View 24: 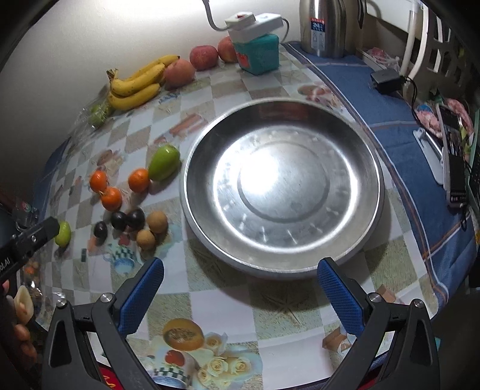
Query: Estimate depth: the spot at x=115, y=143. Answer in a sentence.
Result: It's about 12.9 inches away.
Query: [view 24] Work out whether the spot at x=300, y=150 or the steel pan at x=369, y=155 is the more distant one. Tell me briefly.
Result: Probably the spot at x=300, y=150.
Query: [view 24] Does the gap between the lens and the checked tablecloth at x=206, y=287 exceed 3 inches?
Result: yes
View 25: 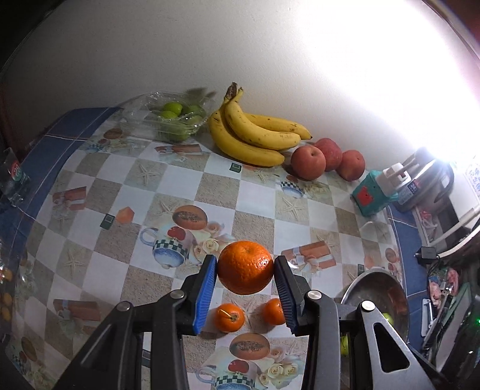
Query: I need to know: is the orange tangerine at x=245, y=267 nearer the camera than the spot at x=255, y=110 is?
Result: yes
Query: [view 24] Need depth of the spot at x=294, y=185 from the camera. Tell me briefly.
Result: 8.4 inches from the camera.
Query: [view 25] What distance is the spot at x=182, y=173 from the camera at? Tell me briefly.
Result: About 12.1 inches.
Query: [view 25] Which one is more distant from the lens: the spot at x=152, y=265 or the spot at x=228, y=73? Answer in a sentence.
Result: The spot at x=228, y=73 is further away.
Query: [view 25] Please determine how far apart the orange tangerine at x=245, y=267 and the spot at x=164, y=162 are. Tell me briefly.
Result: roughly 11.0 inches
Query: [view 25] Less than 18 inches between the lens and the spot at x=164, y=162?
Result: yes
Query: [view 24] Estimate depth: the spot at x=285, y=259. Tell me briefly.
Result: Estimated at 6.9 inches.
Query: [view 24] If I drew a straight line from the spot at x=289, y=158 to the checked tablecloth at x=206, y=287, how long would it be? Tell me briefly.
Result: roughly 7.4 inches
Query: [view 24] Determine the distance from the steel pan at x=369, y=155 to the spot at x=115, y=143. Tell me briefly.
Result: ~18.5 inches
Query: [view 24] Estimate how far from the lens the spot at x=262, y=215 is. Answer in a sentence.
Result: I'd say 8.1 inches.
